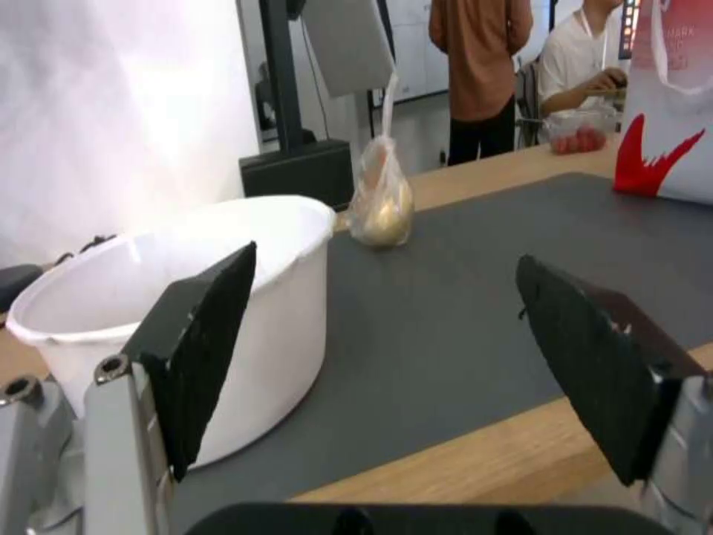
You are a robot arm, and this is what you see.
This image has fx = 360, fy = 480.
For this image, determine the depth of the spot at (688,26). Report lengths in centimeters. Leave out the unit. 40.7
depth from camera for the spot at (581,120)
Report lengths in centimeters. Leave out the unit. 79.5
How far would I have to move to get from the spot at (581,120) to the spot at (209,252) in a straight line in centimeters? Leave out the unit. 80.8
